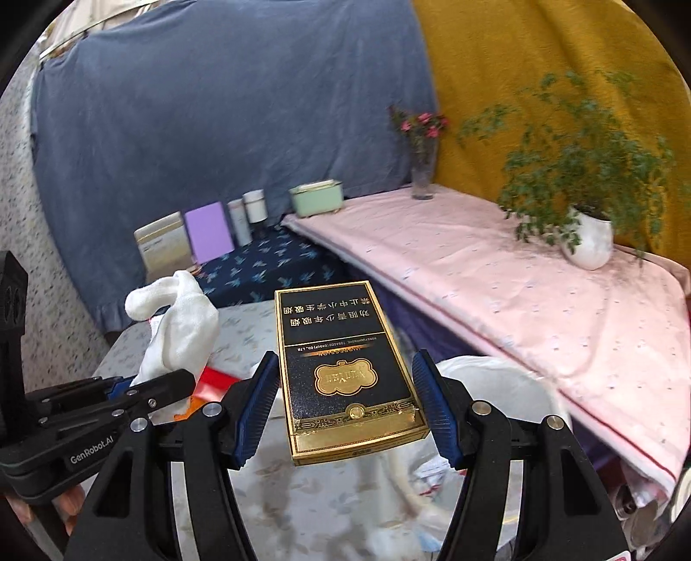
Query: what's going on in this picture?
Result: A black gripper is holding a black and gold box over a patterned table, with a white-gloved hand, a lined bin, a pink-covered surface with plants, and blue and mustard fabric hung behind.
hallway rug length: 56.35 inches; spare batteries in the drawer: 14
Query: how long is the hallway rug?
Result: The hallway rug is 56.35 inches long.
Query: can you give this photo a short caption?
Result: A gripper holds up a black and gold box in a room draped with colorful fabric.
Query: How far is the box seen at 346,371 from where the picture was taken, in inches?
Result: 4.3 inches
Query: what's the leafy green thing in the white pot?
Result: It's a potted plant with lots of small green leaves.
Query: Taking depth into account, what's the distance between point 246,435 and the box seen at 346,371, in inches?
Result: 2.0 inches
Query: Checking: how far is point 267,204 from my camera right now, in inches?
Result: 41.4 inches
